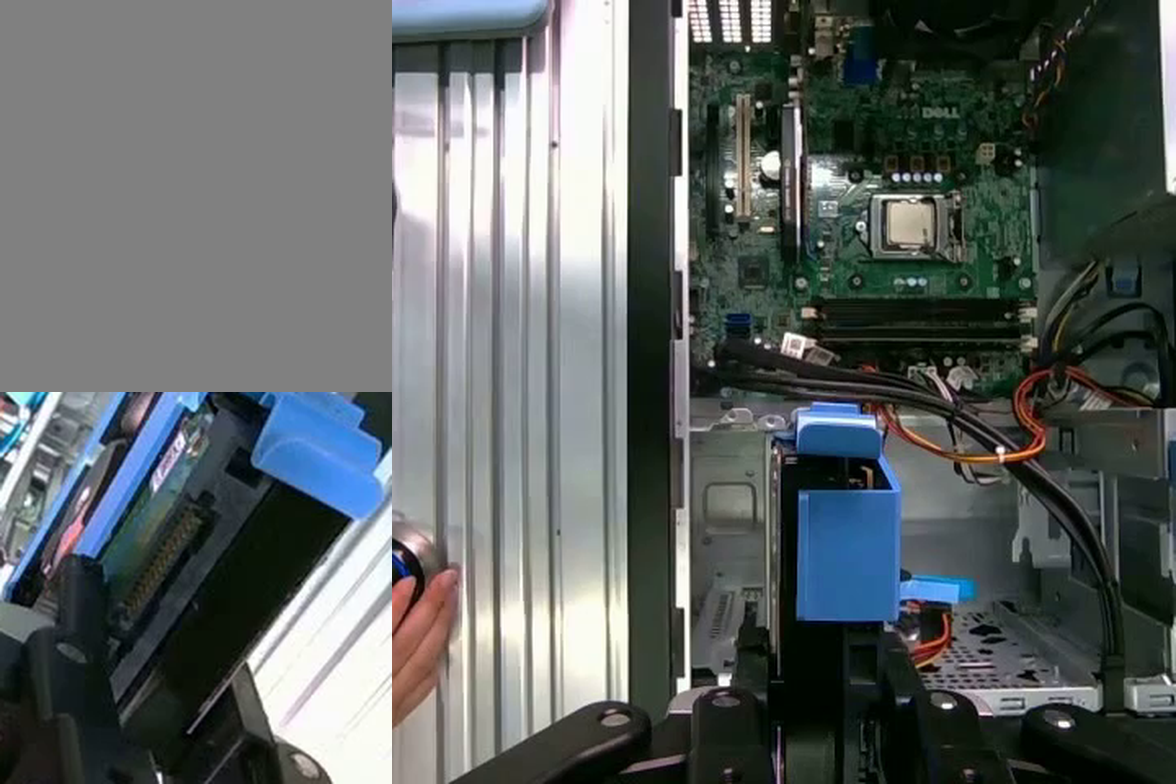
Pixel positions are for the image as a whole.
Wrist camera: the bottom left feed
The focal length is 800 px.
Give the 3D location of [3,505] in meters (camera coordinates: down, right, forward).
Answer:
(-0.030, -0.072, 0.296)

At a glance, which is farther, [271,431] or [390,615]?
[390,615]

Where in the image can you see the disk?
[191,544]

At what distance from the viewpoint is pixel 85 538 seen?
0.529 feet

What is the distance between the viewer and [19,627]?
12.2 centimetres

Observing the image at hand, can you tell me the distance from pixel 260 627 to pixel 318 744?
1.398 feet

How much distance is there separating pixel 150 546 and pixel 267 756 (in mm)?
40

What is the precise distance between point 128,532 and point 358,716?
1.360 ft

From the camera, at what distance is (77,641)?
11.6 cm

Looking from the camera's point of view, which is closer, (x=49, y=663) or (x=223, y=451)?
(x=49, y=663)

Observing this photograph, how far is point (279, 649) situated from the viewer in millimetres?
505

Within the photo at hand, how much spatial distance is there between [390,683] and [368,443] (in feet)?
1.373

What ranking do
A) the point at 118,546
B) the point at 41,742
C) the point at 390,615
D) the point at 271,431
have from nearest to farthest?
the point at 41,742 → the point at 271,431 → the point at 118,546 → the point at 390,615

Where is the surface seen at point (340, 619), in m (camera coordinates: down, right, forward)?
(0.020, 0.086, 0.500)

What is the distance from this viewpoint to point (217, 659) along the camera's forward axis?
131 millimetres

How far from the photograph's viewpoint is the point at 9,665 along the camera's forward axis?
111mm

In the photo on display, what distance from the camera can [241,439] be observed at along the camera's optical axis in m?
0.128

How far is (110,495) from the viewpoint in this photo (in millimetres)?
157
